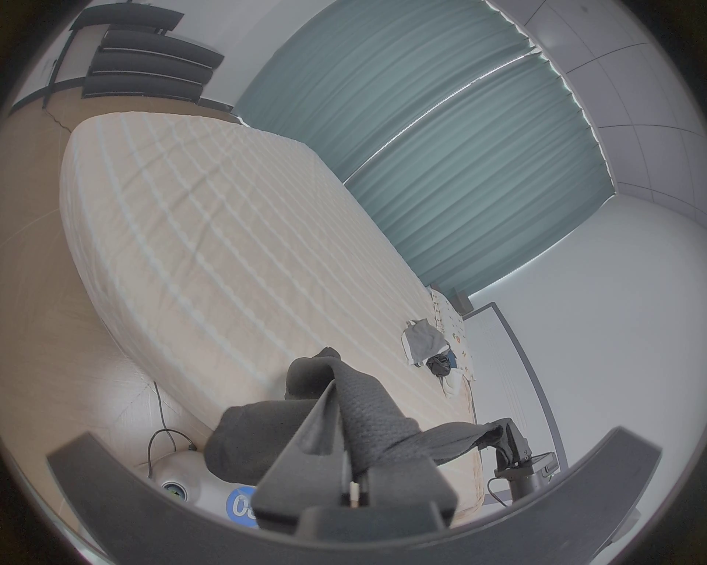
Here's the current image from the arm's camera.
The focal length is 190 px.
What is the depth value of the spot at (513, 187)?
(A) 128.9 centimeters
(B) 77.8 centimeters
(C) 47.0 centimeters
A
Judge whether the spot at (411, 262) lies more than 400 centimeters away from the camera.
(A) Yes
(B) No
B
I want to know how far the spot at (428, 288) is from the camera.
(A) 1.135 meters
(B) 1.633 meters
B
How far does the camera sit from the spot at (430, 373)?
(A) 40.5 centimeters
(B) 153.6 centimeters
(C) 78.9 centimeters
C
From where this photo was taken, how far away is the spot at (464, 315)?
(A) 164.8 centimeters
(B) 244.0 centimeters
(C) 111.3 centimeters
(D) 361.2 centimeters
A
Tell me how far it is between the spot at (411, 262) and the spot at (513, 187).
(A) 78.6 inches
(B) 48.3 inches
B
